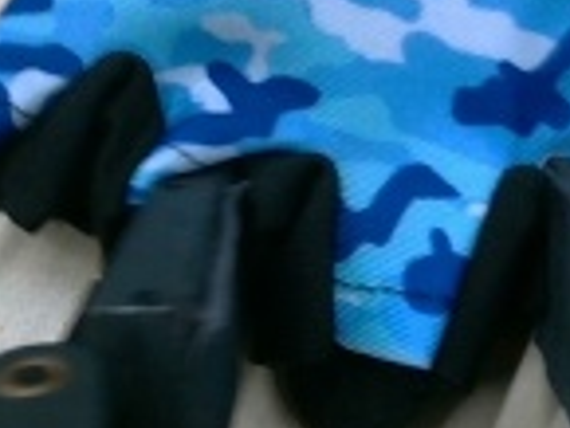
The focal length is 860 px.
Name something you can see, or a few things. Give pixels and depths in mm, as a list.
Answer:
- glove (375, 68): 109 mm

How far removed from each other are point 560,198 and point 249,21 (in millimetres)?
47

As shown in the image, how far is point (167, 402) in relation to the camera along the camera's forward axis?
0.070 m

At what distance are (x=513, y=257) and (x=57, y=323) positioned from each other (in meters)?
0.059

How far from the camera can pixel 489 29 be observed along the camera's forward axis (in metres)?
0.109

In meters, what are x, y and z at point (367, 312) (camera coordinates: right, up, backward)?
(0.009, -0.010, -0.089)

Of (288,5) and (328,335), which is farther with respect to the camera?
(288,5)

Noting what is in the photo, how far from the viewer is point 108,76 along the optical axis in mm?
94

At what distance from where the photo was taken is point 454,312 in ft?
0.290

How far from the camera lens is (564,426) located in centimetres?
10.6

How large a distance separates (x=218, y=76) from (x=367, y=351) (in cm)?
4.0

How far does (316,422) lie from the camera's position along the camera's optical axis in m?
0.104

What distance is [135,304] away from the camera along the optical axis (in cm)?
6.9

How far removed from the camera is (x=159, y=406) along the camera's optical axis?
0.229ft

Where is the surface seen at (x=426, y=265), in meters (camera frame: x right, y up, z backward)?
(0.015, -0.005, -0.089)
